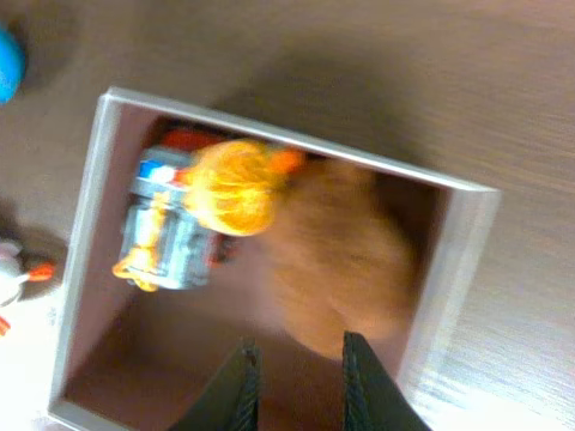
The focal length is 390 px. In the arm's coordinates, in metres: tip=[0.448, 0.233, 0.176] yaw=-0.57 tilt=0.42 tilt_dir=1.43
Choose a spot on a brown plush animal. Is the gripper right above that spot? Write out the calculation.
Brown plush animal: pixel (343, 256)
Where the gripper would land: (328, 273)
Offset right in the image ≈ 0.008 m
Offset up in the image ≈ 0.008 m
Image right, in the arm's axes = (cos(yaw), sin(yaw)) = (cos(-0.57), sin(-0.57)) = (0.842, -0.540)
Image up, in the arm's axes = (-sin(yaw), cos(yaw)) = (0.540, 0.842)
Move = offset right · image right + offset up · image up = 0.008 · (0.842, -0.540) + 0.008 · (0.540, 0.842) = (0.011, 0.002) m
Target = tip + move = (0.448, 0.233) + (0.011, 0.002) = (0.459, 0.235) m
Distance to move = √(0.011² + 0.002²) = 0.011 m
Lined up (within 0.02 m)? 0.011 < 0.02, so yes
